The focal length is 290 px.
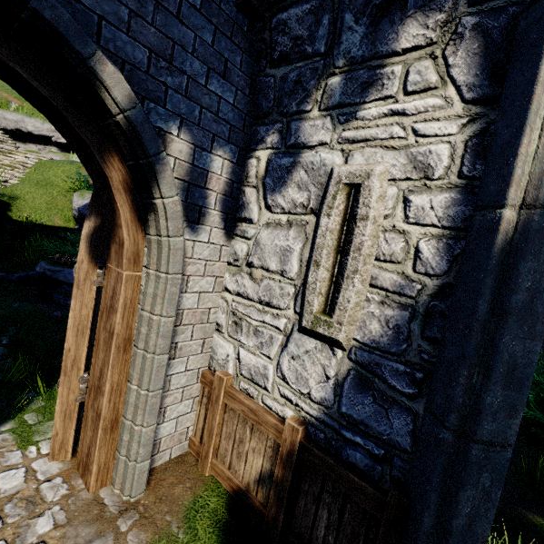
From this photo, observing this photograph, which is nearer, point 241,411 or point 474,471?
point 474,471

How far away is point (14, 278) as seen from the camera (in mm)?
8012

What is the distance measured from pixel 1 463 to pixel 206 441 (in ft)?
6.59

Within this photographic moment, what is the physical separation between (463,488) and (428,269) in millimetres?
1326

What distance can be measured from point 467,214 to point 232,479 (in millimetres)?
3281

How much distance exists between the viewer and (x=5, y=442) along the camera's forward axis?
3.19 metres

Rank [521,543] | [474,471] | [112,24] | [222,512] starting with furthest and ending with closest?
[521,543] → [222,512] → [112,24] → [474,471]

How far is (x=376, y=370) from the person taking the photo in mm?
2271

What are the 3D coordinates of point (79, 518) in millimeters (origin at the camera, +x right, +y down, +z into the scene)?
(-1687, 2157, 2574)

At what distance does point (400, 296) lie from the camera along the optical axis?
219 cm

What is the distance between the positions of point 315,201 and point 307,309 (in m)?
1.01

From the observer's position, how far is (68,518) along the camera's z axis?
2556 mm

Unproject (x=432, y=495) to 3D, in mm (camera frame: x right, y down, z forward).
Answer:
(981, 1362, 1786)

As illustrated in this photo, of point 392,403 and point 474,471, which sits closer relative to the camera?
point 474,471

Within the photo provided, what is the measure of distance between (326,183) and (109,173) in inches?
72.5

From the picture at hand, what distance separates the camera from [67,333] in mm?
2893

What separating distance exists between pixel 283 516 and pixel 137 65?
4.01m

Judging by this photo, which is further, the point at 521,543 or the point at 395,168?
the point at 521,543

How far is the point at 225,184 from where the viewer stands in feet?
10.4

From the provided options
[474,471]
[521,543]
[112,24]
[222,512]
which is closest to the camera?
[474,471]

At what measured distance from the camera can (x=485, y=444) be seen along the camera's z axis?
5.48ft

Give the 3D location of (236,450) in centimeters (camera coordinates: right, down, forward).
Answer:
(-37, 189, 309)

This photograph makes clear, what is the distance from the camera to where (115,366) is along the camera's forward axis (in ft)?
8.97
